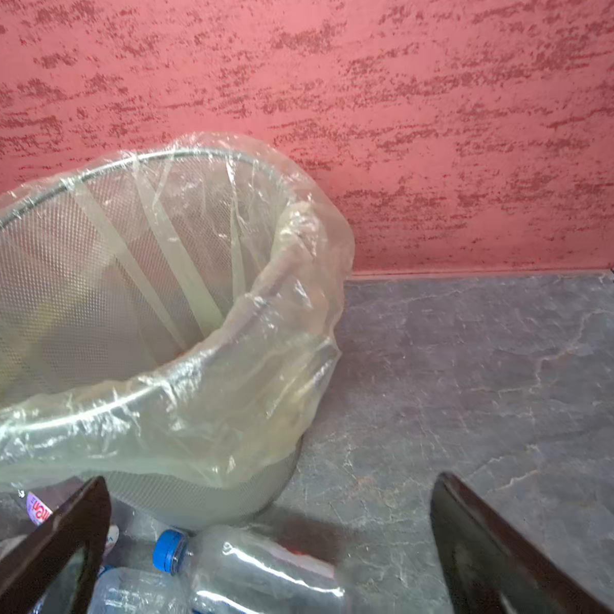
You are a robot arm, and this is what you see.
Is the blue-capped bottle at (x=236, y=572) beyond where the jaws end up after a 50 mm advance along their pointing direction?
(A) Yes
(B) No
(A)
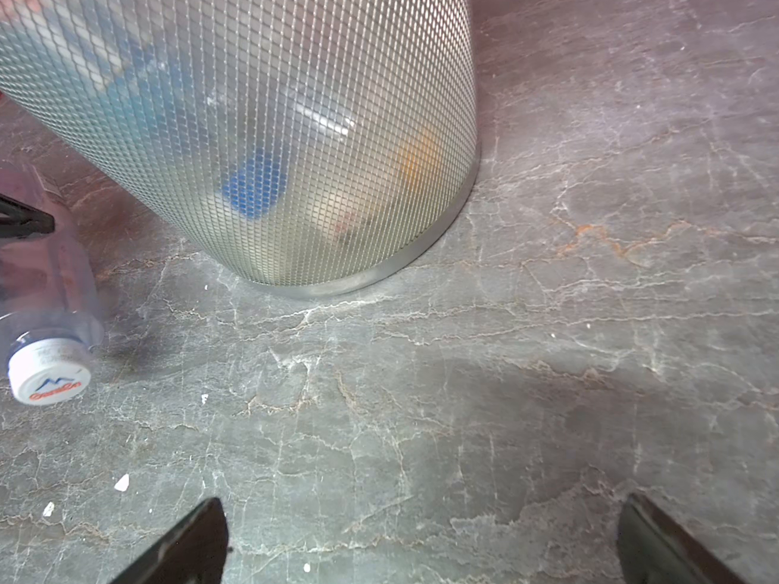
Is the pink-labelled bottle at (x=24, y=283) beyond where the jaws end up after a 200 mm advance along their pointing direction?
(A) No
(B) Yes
(A)
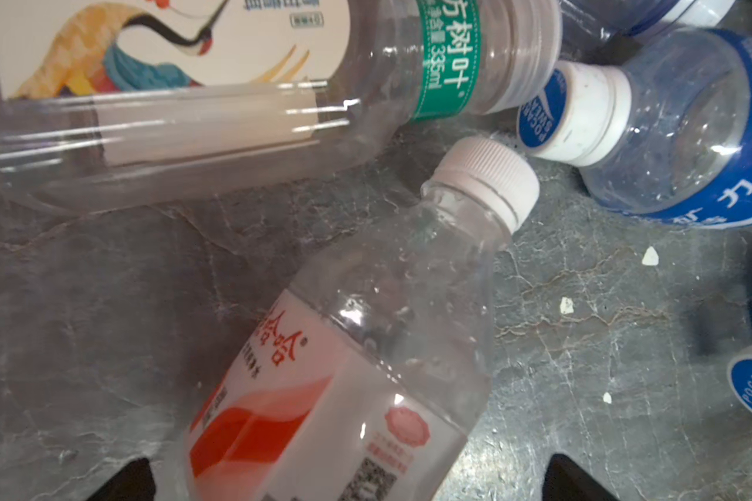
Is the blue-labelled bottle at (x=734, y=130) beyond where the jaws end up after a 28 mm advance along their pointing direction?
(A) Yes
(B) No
(A)
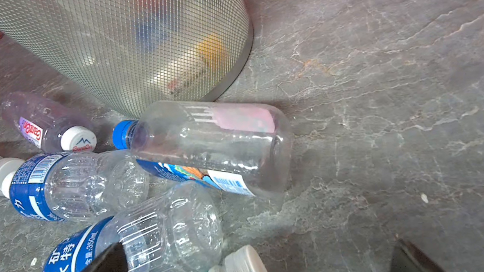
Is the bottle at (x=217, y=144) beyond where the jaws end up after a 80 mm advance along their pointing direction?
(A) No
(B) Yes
(B)
